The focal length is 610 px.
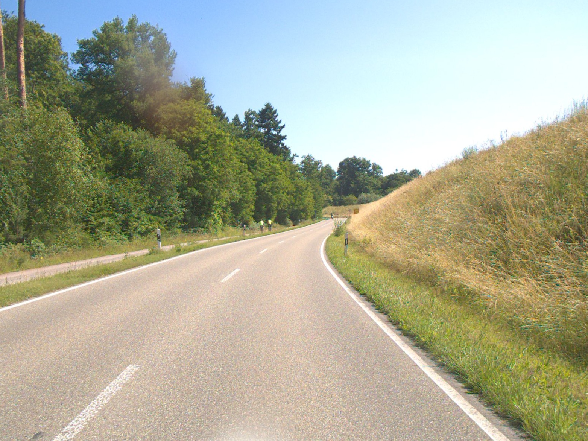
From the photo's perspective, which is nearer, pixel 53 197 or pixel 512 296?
pixel 512 296

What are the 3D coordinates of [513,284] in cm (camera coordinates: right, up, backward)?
(361, -101, -1013)

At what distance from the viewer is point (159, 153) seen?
1872 inches

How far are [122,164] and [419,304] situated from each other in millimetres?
40115

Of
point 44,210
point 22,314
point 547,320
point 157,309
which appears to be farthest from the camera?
point 44,210

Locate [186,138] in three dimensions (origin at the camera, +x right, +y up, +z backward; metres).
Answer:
(-9.82, 7.19, -55.35)

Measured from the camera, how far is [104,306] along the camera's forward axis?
10.4 metres

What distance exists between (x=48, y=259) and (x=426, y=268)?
18768 millimetres

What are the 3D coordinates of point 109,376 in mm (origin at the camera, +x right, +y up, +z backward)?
(-1799, -1455, -5876)

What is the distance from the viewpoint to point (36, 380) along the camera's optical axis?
5562 mm

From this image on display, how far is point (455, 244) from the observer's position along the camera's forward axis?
16.6 metres

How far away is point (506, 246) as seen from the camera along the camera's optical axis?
46.9 ft

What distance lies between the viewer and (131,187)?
44306mm

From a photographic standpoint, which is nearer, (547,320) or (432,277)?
(547,320)

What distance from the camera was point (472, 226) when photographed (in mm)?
16443

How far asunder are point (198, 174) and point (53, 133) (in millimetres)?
23412

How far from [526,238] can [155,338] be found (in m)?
8.47

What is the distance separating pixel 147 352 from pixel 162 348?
348 millimetres

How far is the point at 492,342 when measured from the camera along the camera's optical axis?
7209 mm

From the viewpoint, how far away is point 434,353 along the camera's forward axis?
714cm

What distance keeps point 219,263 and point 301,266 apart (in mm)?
2868

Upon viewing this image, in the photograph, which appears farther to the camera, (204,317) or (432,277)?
(432,277)

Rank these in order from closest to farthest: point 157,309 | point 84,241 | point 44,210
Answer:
point 157,309 < point 44,210 < point 84,241
